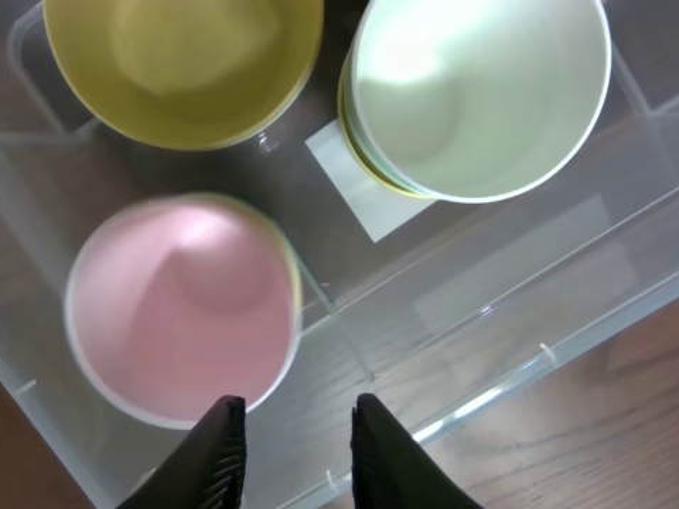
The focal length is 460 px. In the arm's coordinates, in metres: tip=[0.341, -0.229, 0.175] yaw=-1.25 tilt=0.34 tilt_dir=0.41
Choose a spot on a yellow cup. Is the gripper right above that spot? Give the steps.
Yellow cup: pixel (186, 69)
Spot straight below the gripper: (290, 336)
Error right in the image ≈ -0.057 m
Error up in the image ≈ 0.112 m
Image right, in the arm's axes = (cos(yaw), sin(yaw)) = (cos(-1.25), sin(-1.25)) = (0.315, -0.949)
Image up, in the arm's axes = (-sin(yaw), cos(yaw)) = (0.949, 0.315)
Move = error right · image right + error up · image up = -0.057 · (0.315, -0.949) + 0.112 · (0.949, 0.315) = (0.088, 0.089) m
New position = tip + move = (0.341, -0.229) + (0.088, 0.089) = (0.429, -0.140) m
Distance to move = √(0.088² + 0.089²) = 0.125 m
Lined up (within 0.02 m)? 0.125 ≥ 0.02, so no
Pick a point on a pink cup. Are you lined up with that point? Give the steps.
Pink cup: pixel (181, 296)
Spot straight below the gripper: (290, 336)
Error right in the image ≈ -0.038 m
Error up in the image ≈ 0.012 m
Image right, in the arm's axes = (cos(yaw), sin(yaw)) = (cos(-1.25), sin(-1.25)) = (0.315, -0.949)
Image up, in the arm's axes = (-sin(yaw), cos(yaw)) = (0.949, 0.315)
Move = error right · image right + error up · image up = -0.038 · (0.315, -0.949) + 0.012 · (0.949, 0.315) = (-0.001, 0.040) m
New position = tip + move = (0.341, -0.229) + (-0.001, 0.040) = (0.340, -0.189) m
Distance to move = √((-0.001)² + 0.040²) = 0.040 m
Lined up (within 0.02 m)? 0.040 ≥ 0.02, so no
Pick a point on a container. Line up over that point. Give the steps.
Container: pixel (451, 308)
Spot straight below the gripper: (290, 336)
Error right in the image ≈ 0.094 m
Error up in the image ≈ -0.018 m, after correcting for the viewing angle (in raw pixels, the point is above the landing spot)
Image right, in the arm's axes = (cos(yaw), sin(yaw)) = (cos(-1.25), sin(-1.25)) = (0.315, -0.949)
Image up, in the arm's axes = (-sin(yaw), cos(yaw)) = (0.949, 0.315)
Move = error right · image right + error up · image up = 0.094 · (0.315, -0.949) + (-0.018) · (0.949, 0.315) = (0.013, -0.095) m
New position = tip + move = (0.341, -0.229) + (0.013, -0.095) = (0.354, -0.324) m
Distance to move = √(0.013² + (-0.095)²) = 0.096 m
Lined up before the move (within 0.02 m)? 0.096 ≥ 0.02, so no
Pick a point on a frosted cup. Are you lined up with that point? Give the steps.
Frosted cup: pixel (480, 72)
Spot straight below the gripper: (290, 336)
Error right in the image ≈ 0.077 m
Error up in the image ≈ 0.100 m
Image right, in the arm's axes = (cos(yaw), sin(yaw)) = (cos(-1.25), sin(-1.25)) = (0.315, -0.949)
Image up, in the arm's axes = (-sin(yaw), cos(yaw)) = (0.949, 0.315)
Move = error right · image right + error up · image up = 0.077 · (0.315, -0.949) + 0.100 · (0.949, 0.315) = (0.119, -0.042) m
New position = tip + move = (0.341, -0.229) + (0.119, -0.042) = (0.460, -0.271) m
Distance to move = √(0.119² + (-0.042)²) = 0.126 m
Lined up (within 0.02 m)? 0.126 ≥ 0.02, so no
